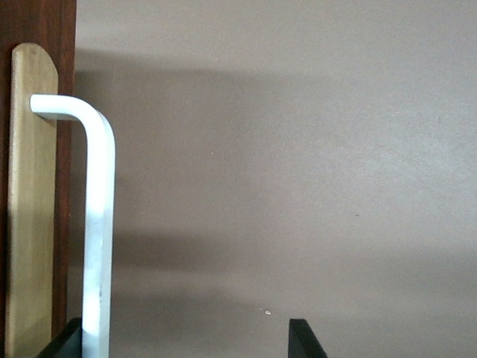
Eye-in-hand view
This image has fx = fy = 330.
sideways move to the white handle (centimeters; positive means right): -5.3
